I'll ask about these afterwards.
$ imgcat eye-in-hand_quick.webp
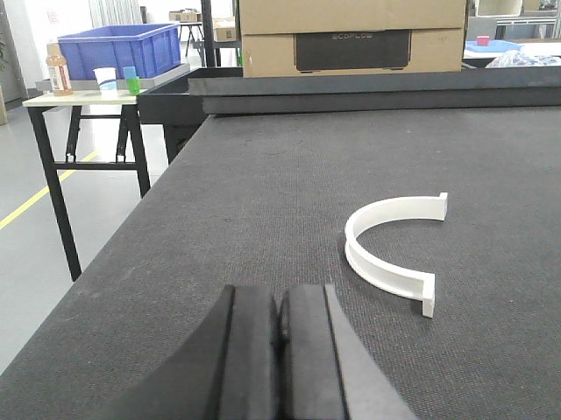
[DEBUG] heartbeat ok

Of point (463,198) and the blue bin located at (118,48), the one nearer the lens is point (463,198).
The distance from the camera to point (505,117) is 86.4 centimeters.
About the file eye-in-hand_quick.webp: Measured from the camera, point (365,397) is 7.2 centimeters away.
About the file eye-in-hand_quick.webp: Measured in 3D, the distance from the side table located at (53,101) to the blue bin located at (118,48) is 30.9 centimeters.
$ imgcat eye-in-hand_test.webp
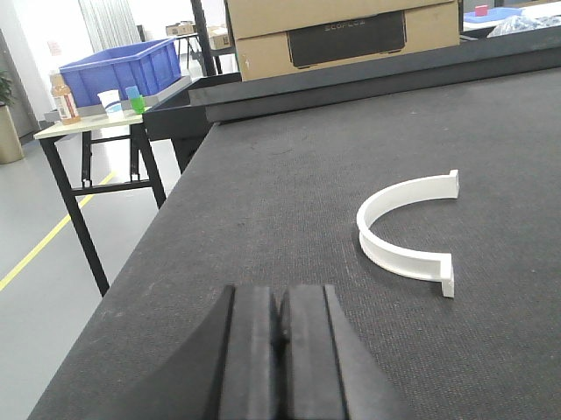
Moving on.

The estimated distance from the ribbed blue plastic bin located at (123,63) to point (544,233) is 158.9 centimeters.
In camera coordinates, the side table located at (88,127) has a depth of 158.5 centimeters.
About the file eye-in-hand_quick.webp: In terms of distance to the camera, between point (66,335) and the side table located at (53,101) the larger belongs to the side table located at (53,101).
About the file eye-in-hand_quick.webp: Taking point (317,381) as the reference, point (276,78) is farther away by 88.2 centimeters.
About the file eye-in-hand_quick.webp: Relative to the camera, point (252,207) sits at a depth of 53.6 centimeters.
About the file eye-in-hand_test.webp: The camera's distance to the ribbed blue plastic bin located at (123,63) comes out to 164.8 centimeters.
